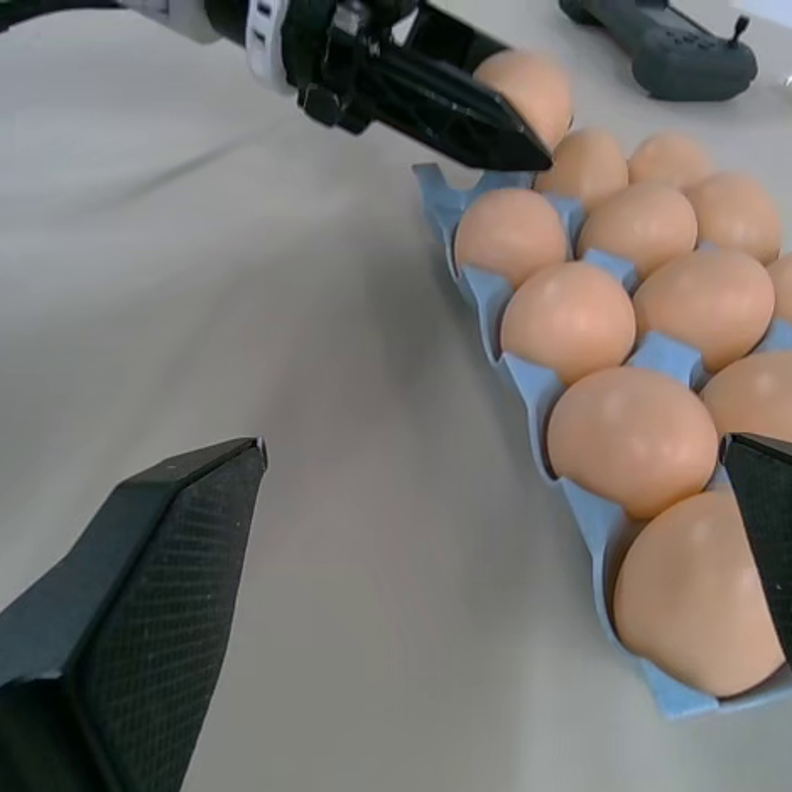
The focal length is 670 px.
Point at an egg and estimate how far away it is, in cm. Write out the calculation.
Position in the image: (632, 438)
Edge pixels: (561, 397), (707, 478)
Apparent span = sqrt((707 - 561)^2 + (478 - 397)^2) = 167 px
Actual span: about 4.3 cm
Distance from the camera = focal length * actual span / apparent span = 670 * 4.3 / 167 = 17.3 cm
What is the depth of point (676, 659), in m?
0.137
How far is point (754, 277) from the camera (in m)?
0.205
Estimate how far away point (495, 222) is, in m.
0.225
